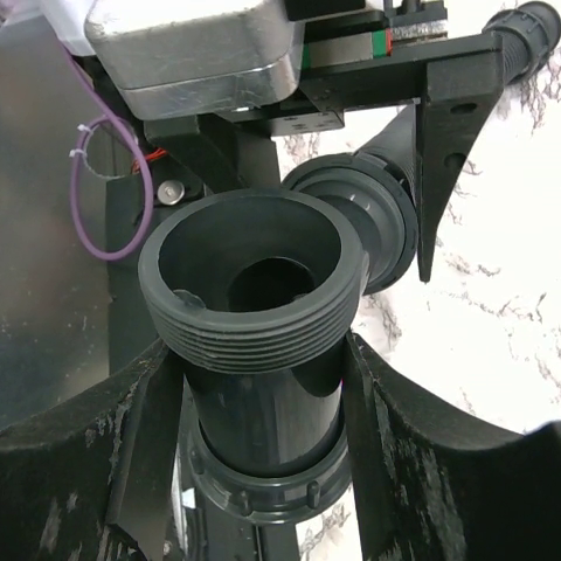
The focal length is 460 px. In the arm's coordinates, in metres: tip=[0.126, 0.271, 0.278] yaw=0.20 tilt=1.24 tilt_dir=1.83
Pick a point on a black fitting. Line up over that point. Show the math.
Black fitting: pixel (528, 28)
Where the gripper would land: (264, 343)
Gap right in the image: about 0.206 m
Gap up in the image: about 0.338 m
Image right, in the arm's axes = (cos(yaw), sin(yaw)) = (cos(0.20), sin(0.20)) = (0.980, 0.199)
Image up, in the arm's axes = (-sin(yaw), cos(yaw)) = (-0.199, 0.980)
Move = gap right * image right + gap up * image up = 0.206 * (0.980, 0.199) + 0.338 * (-0.199, 0.980) = (0.135, 0.372) m
New position = tip + move = (0.126, 0.271) + (0.135, 0.372) = (0.261, 0.643) m
Length of the move = sqrt(0.135^2 + 0.372^2) = 0.396 m
Already lined up (within 0.02 m)? 0.396 >= 0.02, so no
